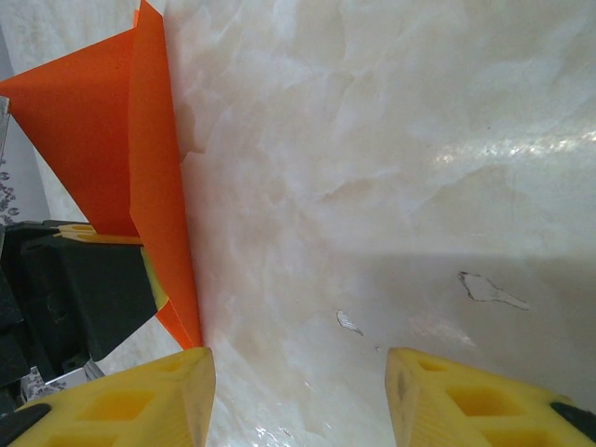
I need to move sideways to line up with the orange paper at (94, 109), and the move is 10.4 cm to the left.
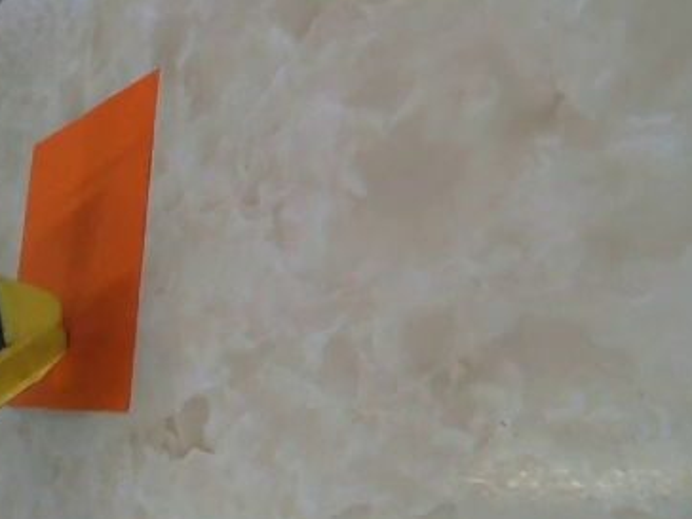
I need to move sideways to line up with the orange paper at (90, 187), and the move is 15.8 cm to the left.
